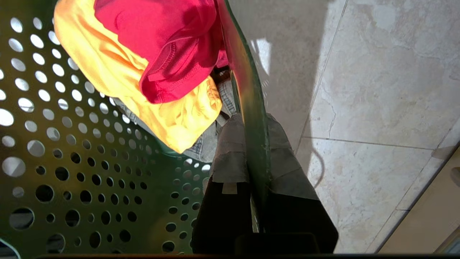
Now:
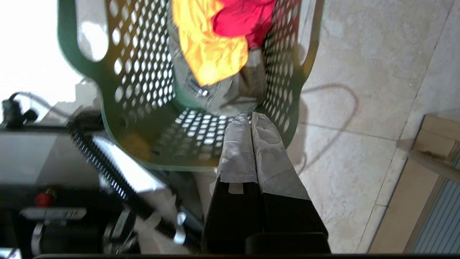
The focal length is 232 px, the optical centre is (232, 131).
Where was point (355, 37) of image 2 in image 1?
[411, 29]
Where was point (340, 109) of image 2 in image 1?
[374, 120]
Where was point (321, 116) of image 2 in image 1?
[350, 130]
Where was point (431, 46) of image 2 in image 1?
out of view
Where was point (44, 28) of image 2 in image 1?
out of view
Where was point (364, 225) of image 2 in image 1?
[380, 227]
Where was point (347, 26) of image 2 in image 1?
[403, 14]
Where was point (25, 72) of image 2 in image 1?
out of view
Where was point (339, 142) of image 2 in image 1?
[367, 156]
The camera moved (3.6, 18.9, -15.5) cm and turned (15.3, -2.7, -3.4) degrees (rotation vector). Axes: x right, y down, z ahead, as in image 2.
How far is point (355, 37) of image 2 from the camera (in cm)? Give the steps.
Match in image 1: (411, 29)
Lens distortion: small
Corrected for the turn = (411, 29) rotated by (-15.3, 2.7, 3.4) degrees = (419, 105)
Disparity in y = 105 - 37 = 68 px
Pixels from centre = 105 - 131 = -26 px
Depth = (focal length * move down - pixels from centre * move ahead) / disparity = (232 * 18.9 - (-26) * (-15.5)) / 68 = (4384.8 - 403) / 68 = 3981.8 / 68 = 58.6 cm
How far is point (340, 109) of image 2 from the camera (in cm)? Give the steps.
Match in image 1: (374, 120)
Lens distortion: small
Corrected for the turn = (374, 120) rotated by (-15.3, 2.7, 3.4) degrees = (392, 193)
Disparity in y = 193 - 109 = 84 px
Pixels from centre = 193 - 131 = 62 px
Depth = (focal length * move down - pixels from centre * move ahead) / disparity = (232 * 18.9 - 62 * (-15.5)) / 84 = (4384.8 - (-961)) / 84 = 5345.8 / 84 = 63.6 cm
